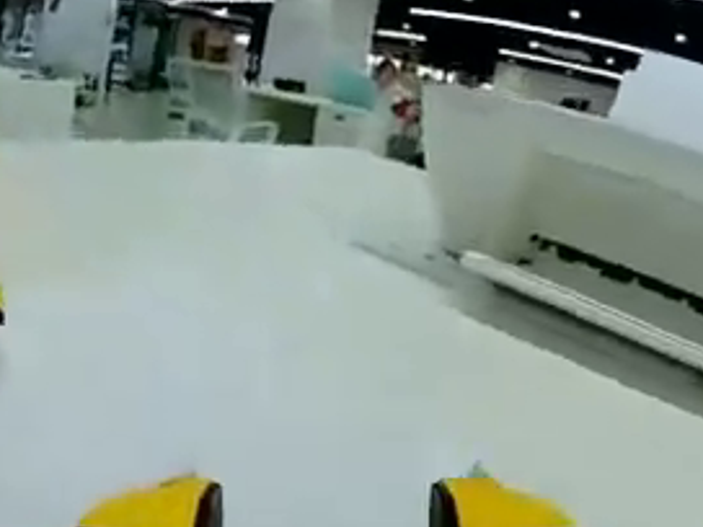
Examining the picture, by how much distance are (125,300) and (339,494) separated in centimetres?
16.1

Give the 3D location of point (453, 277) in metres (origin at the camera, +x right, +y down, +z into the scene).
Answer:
(0.083, 0.012, 0.438)

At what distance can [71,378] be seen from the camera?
19.3 cm

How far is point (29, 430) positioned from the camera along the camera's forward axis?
15.7 cm

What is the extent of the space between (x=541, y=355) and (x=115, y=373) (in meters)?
0.242

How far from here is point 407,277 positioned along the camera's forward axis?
16.22 inches

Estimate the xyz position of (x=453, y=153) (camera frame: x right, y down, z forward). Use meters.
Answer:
(0.084, -0.090, 0.437)

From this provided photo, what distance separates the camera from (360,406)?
0.747ft

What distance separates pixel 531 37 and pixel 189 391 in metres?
5.235

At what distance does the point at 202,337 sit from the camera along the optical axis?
254 millimetres

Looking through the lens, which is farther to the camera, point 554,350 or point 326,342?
point 554,350

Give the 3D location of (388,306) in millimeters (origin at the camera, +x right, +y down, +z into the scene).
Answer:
(24, 27, 346)

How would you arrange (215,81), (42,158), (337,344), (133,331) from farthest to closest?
(215,81) → (42,158) → (337,344) → (133,331)

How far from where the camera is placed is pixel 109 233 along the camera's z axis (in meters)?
0.361

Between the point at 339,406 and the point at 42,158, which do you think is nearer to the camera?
the point at 339,406

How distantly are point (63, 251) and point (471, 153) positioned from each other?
311 millimetres

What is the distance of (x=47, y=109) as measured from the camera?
1.789m

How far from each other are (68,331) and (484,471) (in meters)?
0.190

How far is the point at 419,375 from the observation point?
26.6 cm

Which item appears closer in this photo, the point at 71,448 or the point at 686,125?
the point at 71,448

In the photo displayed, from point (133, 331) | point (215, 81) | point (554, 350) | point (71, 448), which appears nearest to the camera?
point (71, 448)

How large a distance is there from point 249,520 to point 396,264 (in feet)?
0.987

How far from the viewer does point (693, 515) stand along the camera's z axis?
0.589ft
